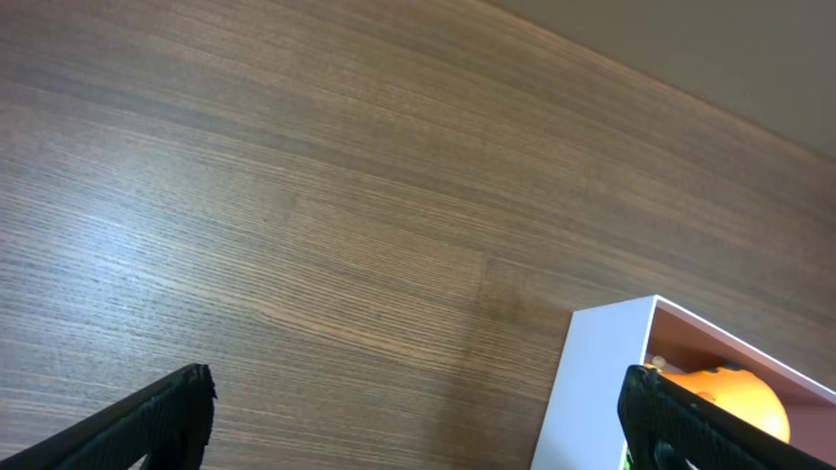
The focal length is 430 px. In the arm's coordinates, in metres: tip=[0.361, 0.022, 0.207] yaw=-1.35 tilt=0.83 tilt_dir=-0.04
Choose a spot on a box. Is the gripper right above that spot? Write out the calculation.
Box: pixel (625, 332)
Spot straight below the gripper: (330, 383)
Offset right in the image ≈ 0.192 m
Offset up in the image ≈ 0.036 m
Image right, in the arm's axes = (cos(yaw), sin(yaw)) = (cos(-1.35), sin(-1.35)) = (0.219, -0.976)
Image up, in the arm's axes = (-sin(yaw), cos(yaw)) = (0.976, 0.219)
Move = offset right × image right + offset up × image up = 0.192 × (0.219, -0.976) + 0.036 × (0.976, 0.219) = (0.077, -0.180) m
New position = tip + move = (0.361, 0.022) + (0.077, -0.180) = (0.438, -0.158) m
Distance to move = √(0.077² + (-0.180)²) = 0.196 m
Lined up (within 0.02 m)? 0.196 ≥ 0.02, so no
